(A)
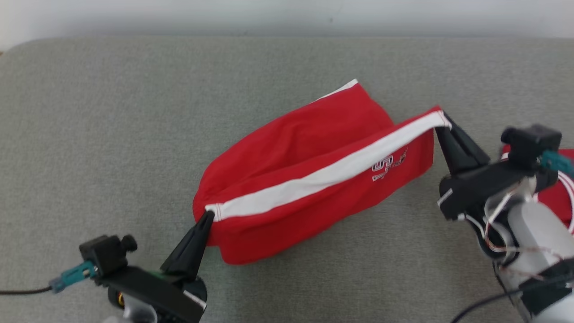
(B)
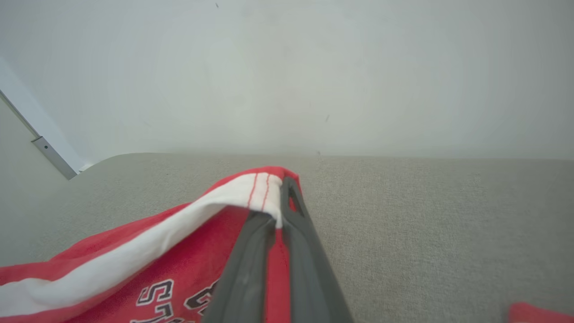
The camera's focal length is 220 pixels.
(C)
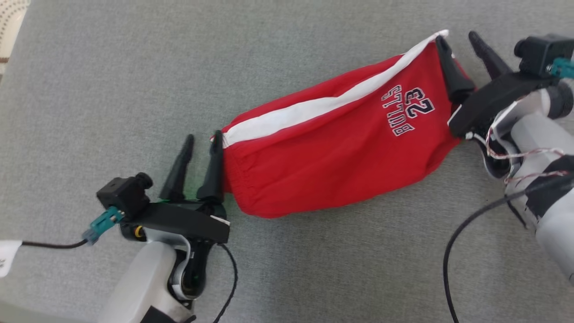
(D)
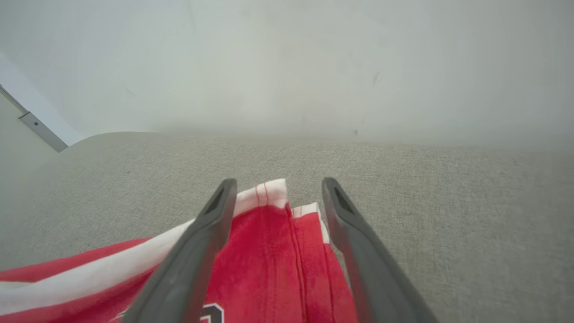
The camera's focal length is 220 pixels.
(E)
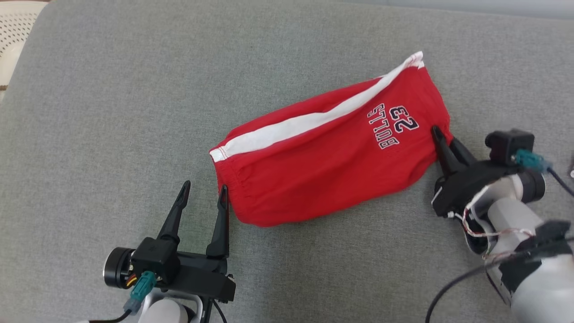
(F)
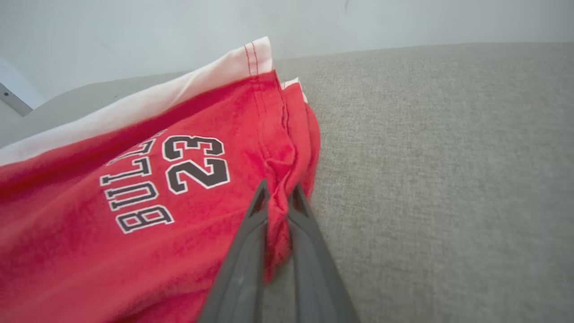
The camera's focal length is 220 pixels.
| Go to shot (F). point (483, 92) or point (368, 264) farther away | point (483, 92) |
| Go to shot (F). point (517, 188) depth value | 3.3 inches |
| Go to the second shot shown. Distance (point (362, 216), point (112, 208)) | 12.0 inches |
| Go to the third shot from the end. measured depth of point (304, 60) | 11.2 inches |
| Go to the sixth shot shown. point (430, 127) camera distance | 4.3 inches |
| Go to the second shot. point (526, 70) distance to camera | 11.2 inches |
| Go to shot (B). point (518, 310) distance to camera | 5.1 inches |
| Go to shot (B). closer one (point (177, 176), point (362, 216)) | point (362, 216) |
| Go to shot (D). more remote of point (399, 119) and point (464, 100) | point (399, 119) |
